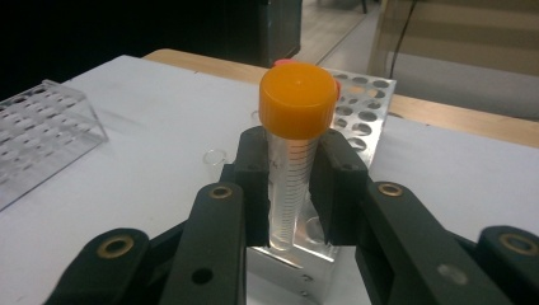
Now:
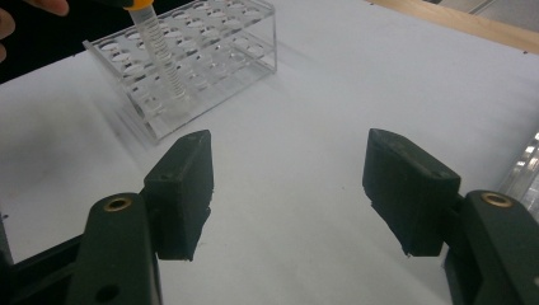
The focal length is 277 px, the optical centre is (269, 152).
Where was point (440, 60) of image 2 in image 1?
[238, 108]
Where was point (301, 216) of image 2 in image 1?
hidden
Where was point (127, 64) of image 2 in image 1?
out of view
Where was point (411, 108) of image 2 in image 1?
[211, 147]
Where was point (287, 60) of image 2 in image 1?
[120, 128]
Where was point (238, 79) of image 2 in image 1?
[72, 152]
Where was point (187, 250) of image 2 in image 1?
on the gripper
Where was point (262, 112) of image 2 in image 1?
[92, 175]
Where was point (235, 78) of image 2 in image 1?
[70, 151]
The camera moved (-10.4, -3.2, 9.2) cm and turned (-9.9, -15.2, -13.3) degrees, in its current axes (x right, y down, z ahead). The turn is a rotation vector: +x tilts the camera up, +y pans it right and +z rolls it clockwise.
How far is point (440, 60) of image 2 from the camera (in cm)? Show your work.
Match in image 1: (238, 108)
Lens distortion: small
Corrected for the turn = (238, 108) rotated by (9.9, 15.2, 13.3) degrees = (329, 59)
Shift in x = 329 - 440 = -111 px
Pixels from centre = 329 - 269 = 60 px
Depth = (focal length * move right - pixels from centre * move ahead) / shift = (277 * (-10.4) - 60 * 9.2) / (-111) = (-2880.8 - 552) / (-111) = -3432.8 / (-111) = 30.9 cm
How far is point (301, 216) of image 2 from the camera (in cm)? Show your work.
Match in image 1: hidden, so can't triangulate
Depth by eye ~ 20.0 cm
